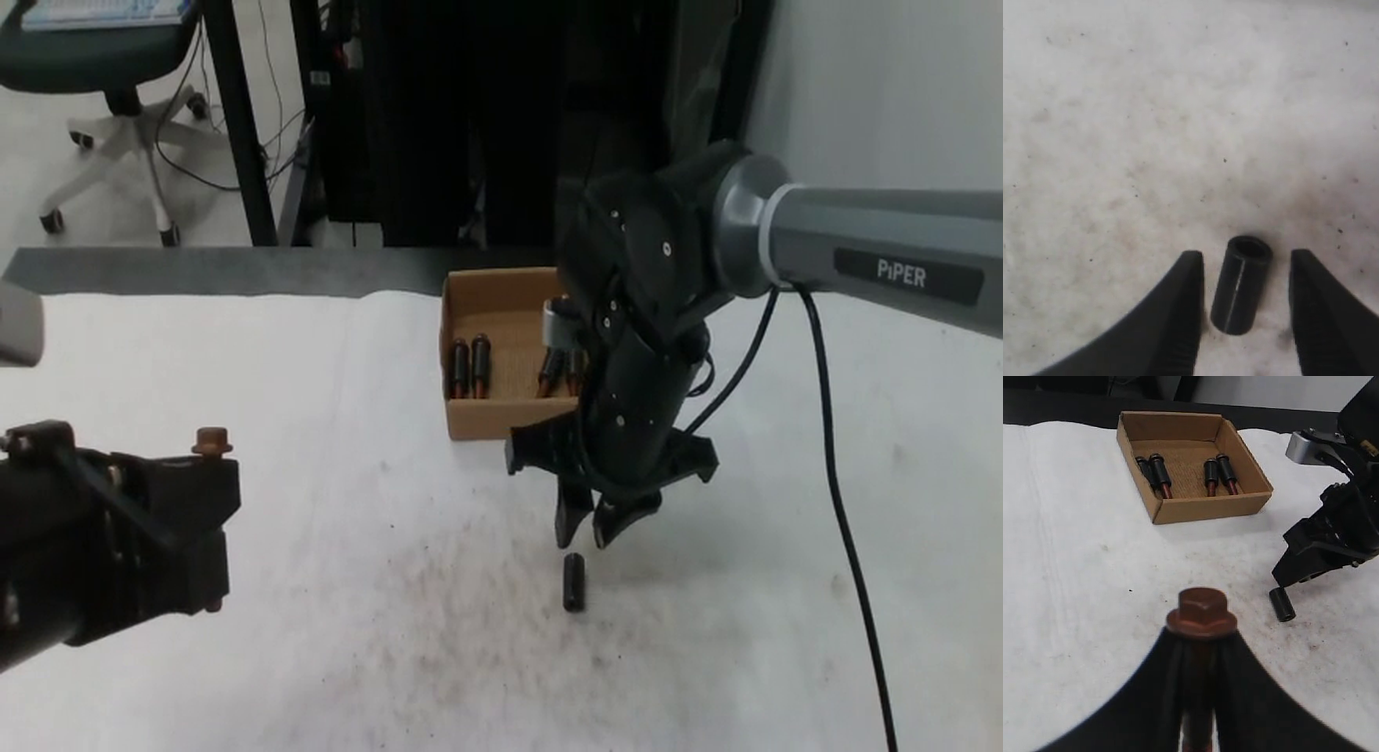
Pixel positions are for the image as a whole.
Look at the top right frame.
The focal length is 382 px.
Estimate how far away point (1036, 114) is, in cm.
15.8
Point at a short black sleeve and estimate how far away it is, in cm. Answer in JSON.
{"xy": [1240, 284], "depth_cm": 14.5}
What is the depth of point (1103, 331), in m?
0.18
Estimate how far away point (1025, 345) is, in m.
0.20
